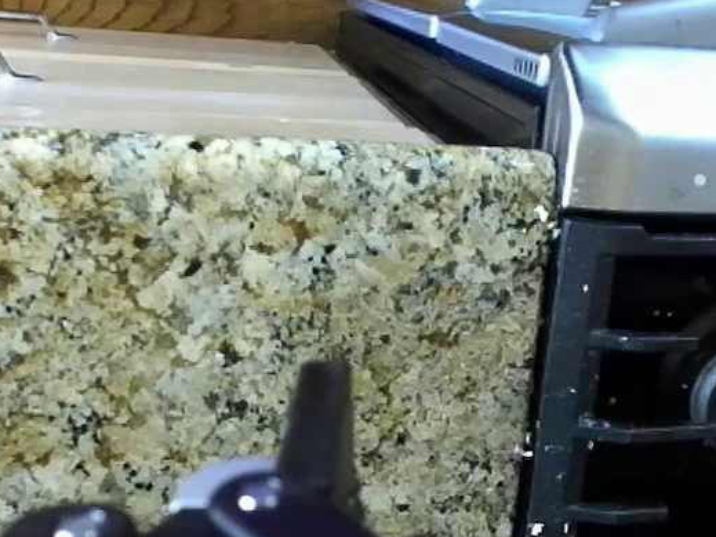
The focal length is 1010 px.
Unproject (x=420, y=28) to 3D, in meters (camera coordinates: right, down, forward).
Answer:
(0.060, -0.227, 0.970)

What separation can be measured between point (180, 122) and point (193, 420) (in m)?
0.17

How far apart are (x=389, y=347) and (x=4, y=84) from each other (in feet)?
1.11

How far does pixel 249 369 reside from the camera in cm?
58.9

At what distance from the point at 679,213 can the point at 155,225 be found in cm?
29.9

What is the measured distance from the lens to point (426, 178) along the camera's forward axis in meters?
0.57

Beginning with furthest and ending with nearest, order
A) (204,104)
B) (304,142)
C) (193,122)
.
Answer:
(204,104) → (193,122) → (304,142)

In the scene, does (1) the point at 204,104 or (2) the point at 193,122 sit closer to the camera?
(2) the point at 193,122

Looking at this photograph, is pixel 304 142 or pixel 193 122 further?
pixel 193 122

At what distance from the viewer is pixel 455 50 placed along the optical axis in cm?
84.6

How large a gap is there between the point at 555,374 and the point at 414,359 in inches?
3.43

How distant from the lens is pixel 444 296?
59.4 centimetres

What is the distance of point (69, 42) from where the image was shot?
1.14m

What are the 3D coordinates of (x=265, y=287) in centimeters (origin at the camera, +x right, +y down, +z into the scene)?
(-5.1, 1.1, 57.5)

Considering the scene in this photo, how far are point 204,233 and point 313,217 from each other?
2.35 inches

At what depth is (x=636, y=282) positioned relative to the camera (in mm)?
605

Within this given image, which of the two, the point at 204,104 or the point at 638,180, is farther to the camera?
the point at 204,104

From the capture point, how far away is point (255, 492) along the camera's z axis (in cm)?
11.6

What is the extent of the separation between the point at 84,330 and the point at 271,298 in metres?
0.10

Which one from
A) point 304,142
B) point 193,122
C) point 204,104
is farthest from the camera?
point 204,104

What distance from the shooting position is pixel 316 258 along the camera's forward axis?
1.887ft

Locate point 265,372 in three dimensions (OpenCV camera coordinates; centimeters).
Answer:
(-5.3, 6.0, 59.1)

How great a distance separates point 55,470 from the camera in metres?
0.59
